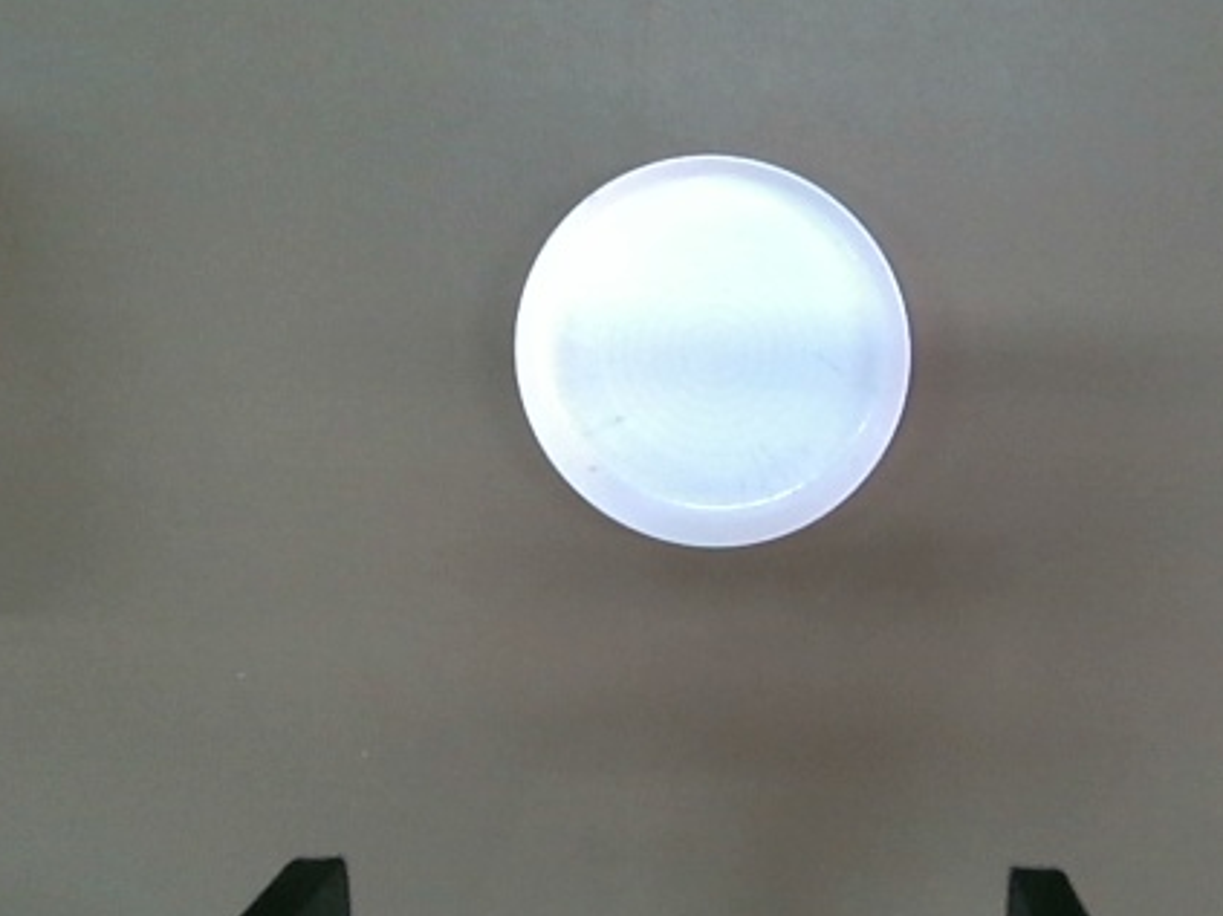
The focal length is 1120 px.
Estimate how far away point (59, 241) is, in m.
0.537
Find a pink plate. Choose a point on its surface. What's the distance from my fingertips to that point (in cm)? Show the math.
Where the fingertips would meet: pixel (688, 894), depth ~ 16.4 cm
Pink plate: pixel (712, 353), depth ~ 54.0 cm
Forward = object depth - fingertip depth = 54.0 - 16.4 = 37.6 cm
Right of the fingertips ~ -1.3 cm
Down from the fingertips ~ -12.4 cm
Distance = sqrt(forward**2 + right**2 + down**2) = sqrt(37.6**2 + (-1.3)**2 + (-12.4)**2) = 39.6 cm
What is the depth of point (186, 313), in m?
0.545
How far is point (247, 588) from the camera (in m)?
0.587
